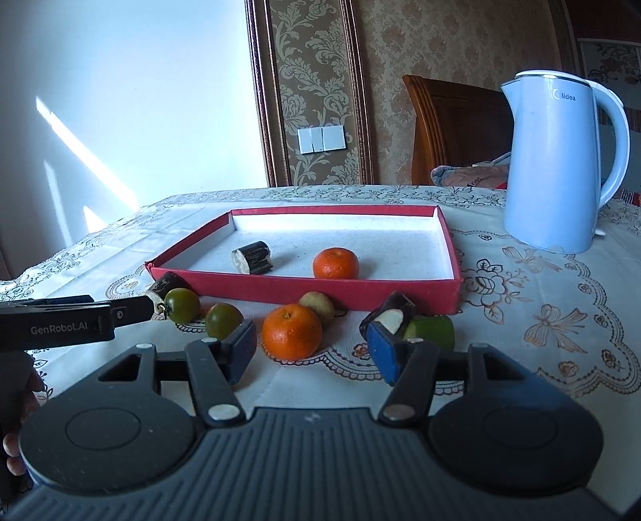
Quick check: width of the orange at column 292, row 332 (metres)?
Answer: ~0.042 metres
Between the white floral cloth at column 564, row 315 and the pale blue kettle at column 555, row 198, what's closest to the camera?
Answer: the white floral cloth
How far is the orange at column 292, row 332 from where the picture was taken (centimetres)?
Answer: ~19.4 centimetres
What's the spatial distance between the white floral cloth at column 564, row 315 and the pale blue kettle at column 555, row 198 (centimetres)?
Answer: ~17.0 centimetres
